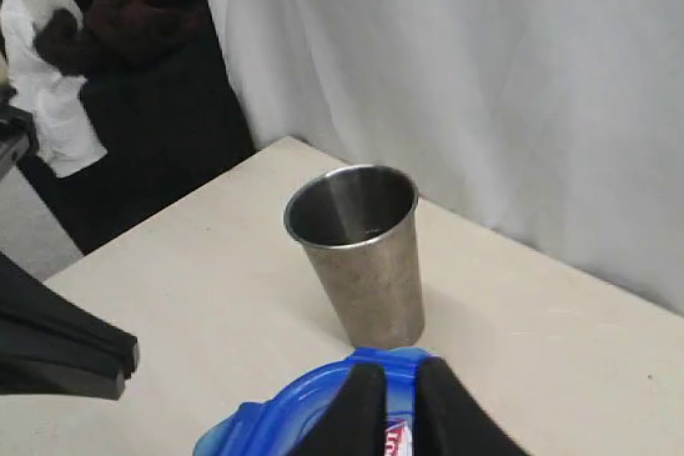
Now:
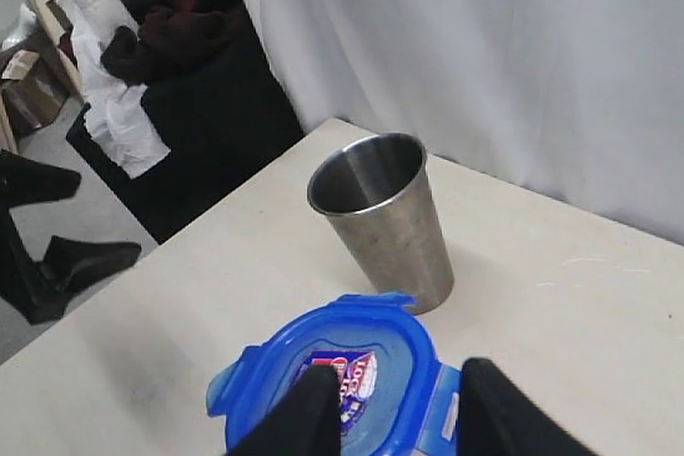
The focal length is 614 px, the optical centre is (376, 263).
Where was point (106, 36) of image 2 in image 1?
[42, 17]
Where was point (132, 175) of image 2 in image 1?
[60, 174]
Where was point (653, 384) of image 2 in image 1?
[635, 449]
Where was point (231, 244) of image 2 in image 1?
[172, 261]
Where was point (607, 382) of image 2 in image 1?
[588, 444]
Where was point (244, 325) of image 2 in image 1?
[190, 359]
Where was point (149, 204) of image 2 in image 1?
[75, 207]
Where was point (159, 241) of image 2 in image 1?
[84, 251]
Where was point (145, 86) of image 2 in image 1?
[84, 79]
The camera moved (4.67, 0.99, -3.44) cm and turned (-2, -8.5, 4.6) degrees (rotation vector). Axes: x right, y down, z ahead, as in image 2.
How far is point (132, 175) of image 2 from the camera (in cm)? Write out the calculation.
Same point in image 1: (60, 174)
Lens distortion: small
Without the rotation = (60, 174) rotated by (2, 8.5, -4.6) degrees = (160, 179)
Disparity in x = 160 − 132 = 28 px
Pixels from centre = 160 − 376 = -216 px
Depth = (focal length × move right − pixels from centre × move ahead) ÷ disparity = (614 × 4.67 − (-216) × (-3.44)) ÷ 28 = (2867.38 − 743.04) ÷ 28 = 2124.34 ÷ 28 = 75.9 cm
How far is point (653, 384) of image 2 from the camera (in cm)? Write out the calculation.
Same point in image 1: (635, 449)
Lens distortion: small
Without the rotation = (635, 449) rotated by (2, 8.5, -4.6) degrees = (762, 413)
Disparity in x = 762 − 653 = 109 px
Pixels from centre = 762 − 376 = 386 px
Depth = (focal length × move right − pixels from centre × move ahead) ÷ disparity = (614 × 4.67 − 386 × (-3.44)) ÷ 109 = (2867.38 − (-1327.84)) ÷ 109 = 4195.22 ÷ 109 = 38.5 cm
